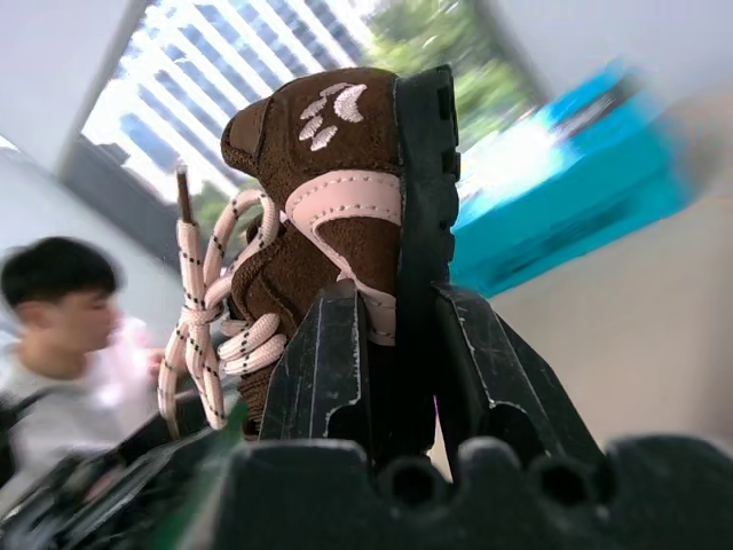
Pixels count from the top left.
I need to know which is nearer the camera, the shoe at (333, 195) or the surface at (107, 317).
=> The shoe at (333, 195) sits closer.
